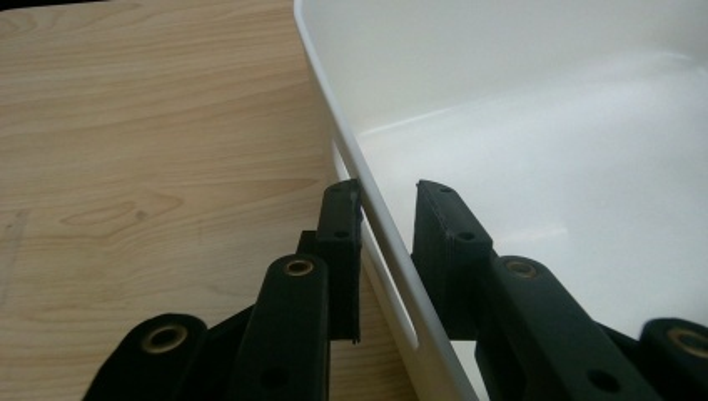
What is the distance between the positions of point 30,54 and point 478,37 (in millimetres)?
305

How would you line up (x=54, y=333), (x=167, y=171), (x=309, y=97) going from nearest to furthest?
(x=54, y=333) → (x=167, y=171) → (x=309, y=97)

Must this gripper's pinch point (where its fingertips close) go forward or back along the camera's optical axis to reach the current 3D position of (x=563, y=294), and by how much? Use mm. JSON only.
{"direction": "back", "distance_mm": 48}

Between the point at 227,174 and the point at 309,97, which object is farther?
the point at 309,97

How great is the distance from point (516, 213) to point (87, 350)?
214 mm

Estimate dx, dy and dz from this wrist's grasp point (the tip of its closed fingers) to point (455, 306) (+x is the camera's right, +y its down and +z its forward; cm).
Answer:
(1.3, 1.6, -3.3)

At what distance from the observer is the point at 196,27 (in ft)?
0.884

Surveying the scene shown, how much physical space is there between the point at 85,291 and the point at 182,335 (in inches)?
5.87

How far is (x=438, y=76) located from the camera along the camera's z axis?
20.5 centimetres

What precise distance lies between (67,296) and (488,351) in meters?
0.189

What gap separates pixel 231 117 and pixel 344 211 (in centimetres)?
16.2

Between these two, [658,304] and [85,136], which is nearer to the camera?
[658,304]

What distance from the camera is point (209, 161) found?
0.207 meters

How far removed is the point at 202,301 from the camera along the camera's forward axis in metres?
0.167

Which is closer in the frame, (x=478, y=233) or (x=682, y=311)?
(x=478, y=233)

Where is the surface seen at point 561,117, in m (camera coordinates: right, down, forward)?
(0.128, -0.051, 0.223)

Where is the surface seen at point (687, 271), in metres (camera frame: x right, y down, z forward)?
(0.163, 0.035, 0.177)

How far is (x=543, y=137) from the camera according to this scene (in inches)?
8.48

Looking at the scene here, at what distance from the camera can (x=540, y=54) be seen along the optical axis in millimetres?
219

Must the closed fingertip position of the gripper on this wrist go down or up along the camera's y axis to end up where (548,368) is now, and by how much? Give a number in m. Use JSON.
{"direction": "down", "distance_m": 0.016}

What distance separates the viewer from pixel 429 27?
181 mm

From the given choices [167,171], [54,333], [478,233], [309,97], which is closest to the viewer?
[478,233]

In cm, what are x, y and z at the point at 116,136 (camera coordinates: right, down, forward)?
(-14.4, -3.9, 21.8)

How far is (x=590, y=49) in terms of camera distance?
22.9 cm

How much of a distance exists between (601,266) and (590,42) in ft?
0.469

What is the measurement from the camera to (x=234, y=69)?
0.245 m

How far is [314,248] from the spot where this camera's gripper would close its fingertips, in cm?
3.6
